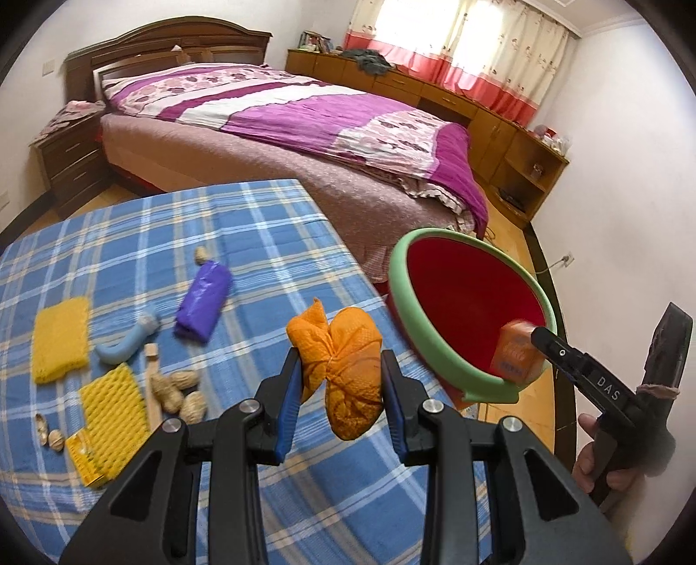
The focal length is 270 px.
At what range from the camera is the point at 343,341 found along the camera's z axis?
0.386ft

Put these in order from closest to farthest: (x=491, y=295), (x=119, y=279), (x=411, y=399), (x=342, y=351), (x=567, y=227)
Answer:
(x=411, y=399) < (x=342, y=351) < (x=119, y=279) < (x=491, y=295) < (x=567, y=227)

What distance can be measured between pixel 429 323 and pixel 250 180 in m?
0.712

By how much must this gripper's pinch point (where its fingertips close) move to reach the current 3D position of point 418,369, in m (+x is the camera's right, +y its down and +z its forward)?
(0.069, 0.042, 0.106)

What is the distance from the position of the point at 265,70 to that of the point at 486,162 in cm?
230.6

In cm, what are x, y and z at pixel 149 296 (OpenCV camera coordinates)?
(-19.0, 0.9, 21.0)

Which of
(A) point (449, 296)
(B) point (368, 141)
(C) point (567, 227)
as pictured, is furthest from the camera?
(C) point (567, 227)

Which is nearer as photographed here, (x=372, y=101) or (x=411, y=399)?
(x=411, y=399)

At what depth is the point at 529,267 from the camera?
1.596 meters

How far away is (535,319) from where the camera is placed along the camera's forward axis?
0.311m

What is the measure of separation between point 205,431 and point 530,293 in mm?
415

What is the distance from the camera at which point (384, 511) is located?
0.145 m

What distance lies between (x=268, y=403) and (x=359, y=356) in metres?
0.046

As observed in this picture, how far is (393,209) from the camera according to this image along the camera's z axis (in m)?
0.660

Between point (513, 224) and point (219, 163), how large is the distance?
2317mm

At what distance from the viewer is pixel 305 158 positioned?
70.1 centimetres

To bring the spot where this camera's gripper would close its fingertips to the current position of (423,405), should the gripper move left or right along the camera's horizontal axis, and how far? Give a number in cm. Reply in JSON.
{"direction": "right", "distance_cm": 2.5}

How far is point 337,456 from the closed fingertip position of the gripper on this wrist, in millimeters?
99

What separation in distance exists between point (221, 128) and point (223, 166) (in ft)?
0.587

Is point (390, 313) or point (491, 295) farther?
point (491, 295)

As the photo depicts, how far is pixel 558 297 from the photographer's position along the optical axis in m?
1.226

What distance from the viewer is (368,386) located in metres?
0.101

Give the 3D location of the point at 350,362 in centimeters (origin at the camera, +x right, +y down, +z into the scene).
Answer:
(0.2, 3.1, 10.9)

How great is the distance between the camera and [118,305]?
192 millimetres

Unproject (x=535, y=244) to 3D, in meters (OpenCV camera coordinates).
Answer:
(1.504, -0.340, 1.706)

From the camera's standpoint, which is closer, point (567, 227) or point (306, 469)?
point (306, 469)

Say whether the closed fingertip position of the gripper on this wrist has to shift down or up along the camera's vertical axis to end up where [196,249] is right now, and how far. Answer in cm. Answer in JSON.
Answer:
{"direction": "up", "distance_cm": 7.7}
